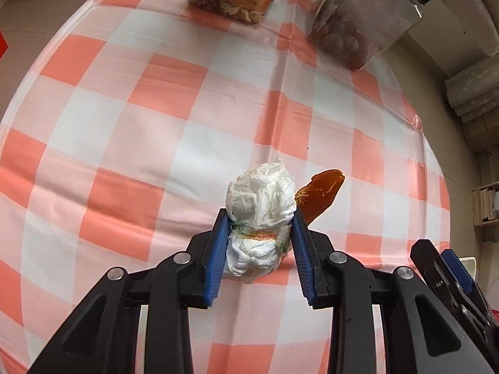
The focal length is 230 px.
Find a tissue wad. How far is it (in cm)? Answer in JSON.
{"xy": [261, 211], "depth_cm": 9.9}
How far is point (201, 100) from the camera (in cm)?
17.9
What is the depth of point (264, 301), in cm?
15.2
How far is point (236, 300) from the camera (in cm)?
14.5
